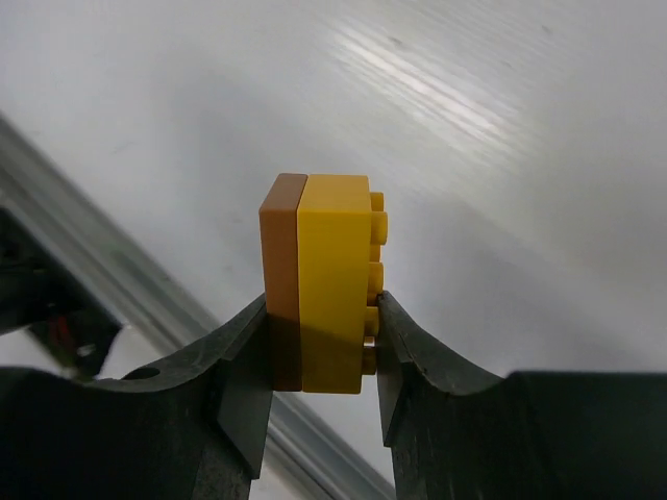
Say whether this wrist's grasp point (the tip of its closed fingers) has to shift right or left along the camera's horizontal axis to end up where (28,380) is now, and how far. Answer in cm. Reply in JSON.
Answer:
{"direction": "left", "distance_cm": 2.1}

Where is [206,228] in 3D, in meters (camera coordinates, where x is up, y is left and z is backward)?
(0.014, 0.106, -0.318)

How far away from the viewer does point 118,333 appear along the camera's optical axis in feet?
1.223

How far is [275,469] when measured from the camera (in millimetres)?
325

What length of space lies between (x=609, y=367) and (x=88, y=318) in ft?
1.373

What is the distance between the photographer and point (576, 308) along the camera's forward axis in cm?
21.9

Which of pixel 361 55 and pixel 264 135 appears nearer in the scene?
pixel 361 55

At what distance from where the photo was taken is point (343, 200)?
110 mm

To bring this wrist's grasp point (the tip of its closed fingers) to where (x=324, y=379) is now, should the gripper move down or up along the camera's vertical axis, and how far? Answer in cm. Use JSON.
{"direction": "down", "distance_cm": 2.3}

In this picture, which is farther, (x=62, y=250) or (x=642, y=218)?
(x=62, y=250)

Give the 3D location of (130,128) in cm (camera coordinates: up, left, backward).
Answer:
(9.8, 17.5, -33.5)

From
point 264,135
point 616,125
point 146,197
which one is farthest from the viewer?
point 146,197

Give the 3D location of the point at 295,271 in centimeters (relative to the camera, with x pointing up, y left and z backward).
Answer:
(-0.7, 1.3, -11.1)

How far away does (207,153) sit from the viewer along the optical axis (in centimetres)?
30.6

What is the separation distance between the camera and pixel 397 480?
7.9 centimetres

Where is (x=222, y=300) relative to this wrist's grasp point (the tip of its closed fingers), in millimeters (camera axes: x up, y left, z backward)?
(-23, 89, -175)

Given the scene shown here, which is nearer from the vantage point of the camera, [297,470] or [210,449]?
[210,449]

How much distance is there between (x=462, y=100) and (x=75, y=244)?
37.6cm

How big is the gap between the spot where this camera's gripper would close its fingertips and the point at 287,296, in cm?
3.6

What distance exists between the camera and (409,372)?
7.7 cm

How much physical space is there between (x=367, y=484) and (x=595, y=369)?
0.589ft

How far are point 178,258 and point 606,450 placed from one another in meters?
0.343

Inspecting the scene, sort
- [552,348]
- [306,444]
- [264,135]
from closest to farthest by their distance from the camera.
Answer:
[552,348], [264,135], [306,444]

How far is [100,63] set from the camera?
33.8 cm

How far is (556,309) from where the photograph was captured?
0.224 metres

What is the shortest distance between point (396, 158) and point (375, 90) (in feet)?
0.142

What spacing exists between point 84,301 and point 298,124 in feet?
0.905
